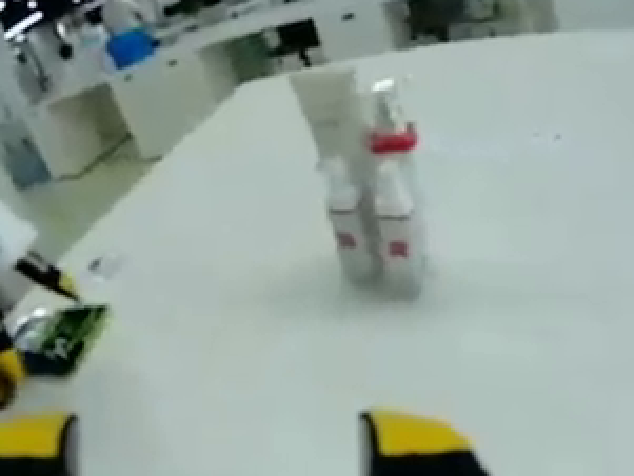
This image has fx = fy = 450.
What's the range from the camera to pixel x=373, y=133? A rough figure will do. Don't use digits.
thirty-four centimetres
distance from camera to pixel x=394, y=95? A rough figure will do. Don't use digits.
thirty-two centimetres
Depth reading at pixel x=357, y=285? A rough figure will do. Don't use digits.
forty centimetres
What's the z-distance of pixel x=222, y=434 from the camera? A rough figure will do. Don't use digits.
thirty centimetres
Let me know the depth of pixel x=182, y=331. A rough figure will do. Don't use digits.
forty centimetres
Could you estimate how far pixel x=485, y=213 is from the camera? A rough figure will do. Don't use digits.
forty-three centimetres
